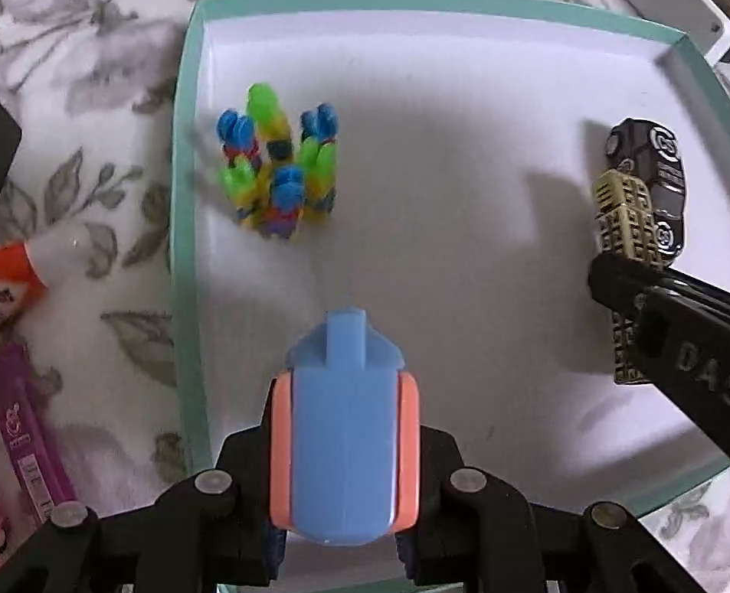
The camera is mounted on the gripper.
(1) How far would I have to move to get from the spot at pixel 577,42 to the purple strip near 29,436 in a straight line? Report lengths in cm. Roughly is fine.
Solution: 32 centimetres or so.
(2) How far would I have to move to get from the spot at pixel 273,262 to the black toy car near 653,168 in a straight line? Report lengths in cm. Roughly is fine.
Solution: 16 centimetres or so.
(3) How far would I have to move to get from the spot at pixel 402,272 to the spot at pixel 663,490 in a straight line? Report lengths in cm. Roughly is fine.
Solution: 13 centimetres or so.
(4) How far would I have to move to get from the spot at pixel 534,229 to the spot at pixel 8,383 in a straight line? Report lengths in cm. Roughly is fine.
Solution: 21 centimetres or so.
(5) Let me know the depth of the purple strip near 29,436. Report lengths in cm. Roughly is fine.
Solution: Depth: 12 centimetres.
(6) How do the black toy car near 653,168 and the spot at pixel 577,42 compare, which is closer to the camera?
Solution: Looks like the black toy car near 653,168.
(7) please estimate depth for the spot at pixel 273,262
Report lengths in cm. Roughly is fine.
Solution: I'd say 16 centimetres.
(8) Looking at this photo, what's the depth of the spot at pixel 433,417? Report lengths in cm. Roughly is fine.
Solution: The camera is 15 centimetres from the spot at pixel 433,417.
